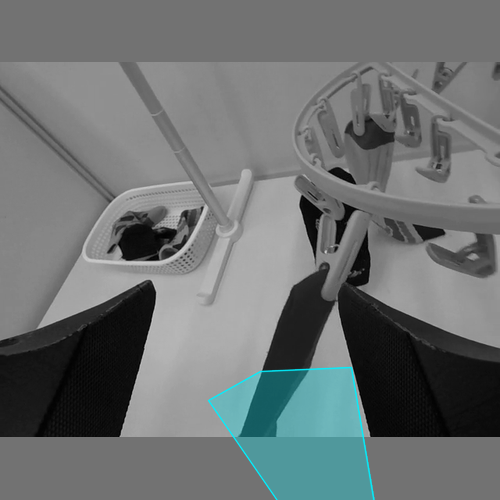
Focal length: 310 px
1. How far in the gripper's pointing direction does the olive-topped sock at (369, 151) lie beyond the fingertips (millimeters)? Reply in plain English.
Looks like 261 millimeters.
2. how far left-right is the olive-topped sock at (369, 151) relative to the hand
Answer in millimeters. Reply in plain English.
151 millimeters right, approximately.
